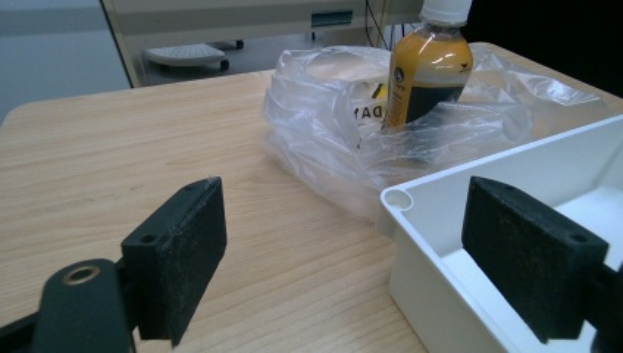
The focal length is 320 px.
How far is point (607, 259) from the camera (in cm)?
25.2
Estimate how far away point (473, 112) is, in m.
0.219
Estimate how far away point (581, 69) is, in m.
1.208
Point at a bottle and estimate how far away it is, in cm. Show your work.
Location: (429, 72)
Opposite edges: (392, 60), (472, 68)
Size in pixels = sqrt((472 - 392)^2 + (68 - 60)^2) = 80 px
True size ≈ 5.6 cm
Distance = focal length * true size / size in pixels = 320 * 5.6 / 80 = 22.4 cm
